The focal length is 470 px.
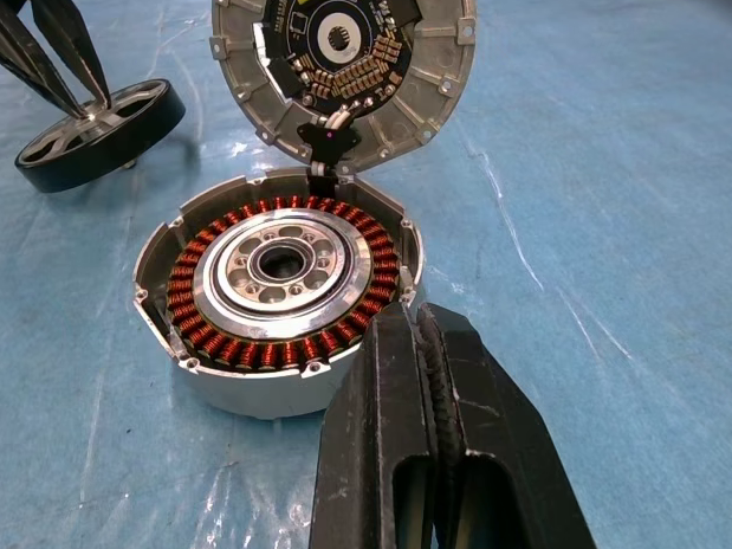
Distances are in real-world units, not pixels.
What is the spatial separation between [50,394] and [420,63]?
167mm

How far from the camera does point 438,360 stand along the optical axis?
2.96 inches

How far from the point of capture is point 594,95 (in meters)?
0.274

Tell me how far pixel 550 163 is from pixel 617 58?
0.437 feet

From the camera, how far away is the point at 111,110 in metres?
0.230

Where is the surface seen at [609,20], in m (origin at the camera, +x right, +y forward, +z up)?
(0.180, 0.343, 0.187)

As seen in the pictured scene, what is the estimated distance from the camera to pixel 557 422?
144 mm

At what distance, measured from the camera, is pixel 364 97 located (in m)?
0.166

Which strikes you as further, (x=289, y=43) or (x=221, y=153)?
(x=221, y=153)

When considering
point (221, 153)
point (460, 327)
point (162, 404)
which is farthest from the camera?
point (221, 153)

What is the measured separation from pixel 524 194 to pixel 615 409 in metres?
0.107

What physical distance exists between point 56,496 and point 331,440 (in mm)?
118

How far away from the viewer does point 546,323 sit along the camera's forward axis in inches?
6.64

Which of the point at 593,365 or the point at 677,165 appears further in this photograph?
the point at 677,165

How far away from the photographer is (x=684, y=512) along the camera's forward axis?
12.6cm

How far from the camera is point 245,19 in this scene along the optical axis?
6.39 inches

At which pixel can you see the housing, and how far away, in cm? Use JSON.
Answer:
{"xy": [282, 292], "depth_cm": 15.0}

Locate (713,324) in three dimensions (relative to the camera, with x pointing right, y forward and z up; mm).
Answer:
(122, 165, -18)
